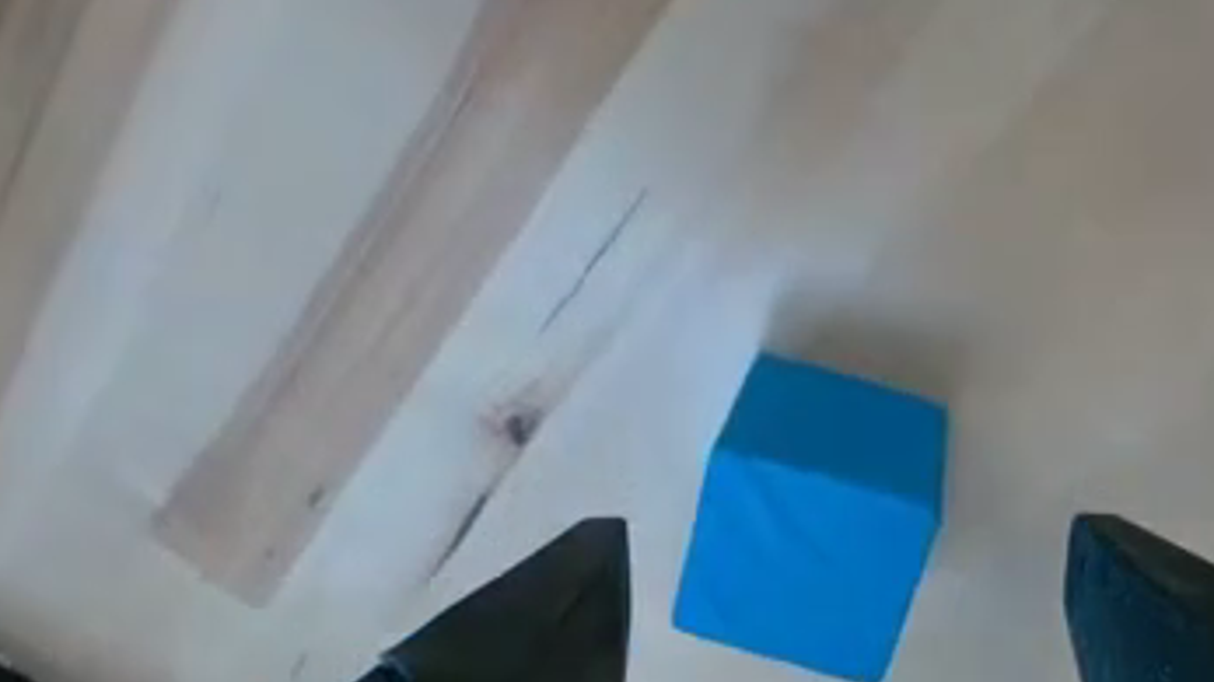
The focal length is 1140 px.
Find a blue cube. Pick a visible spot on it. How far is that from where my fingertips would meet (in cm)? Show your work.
Where the fingertips would meet: at (866, 575), depth ≈ 11.0 cm
Blue cube: at (820, 515), depth ≈ 14.1 cm
Forward = object depth - fingertip depth = 14.1 - 11.0 = 3.1 cm
Right of the fingertips ≈ -0.3 cm
Down from the fingertips ≈ -0.2 cm
Distance = sqrt(forward^2 + right^2 + down^2) = sqrt(3.1^2 + (-0.3)^2 + (-0.2)^2) = 3.1 cm
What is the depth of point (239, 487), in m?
0.190
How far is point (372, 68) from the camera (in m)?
0.158
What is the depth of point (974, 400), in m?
0.162
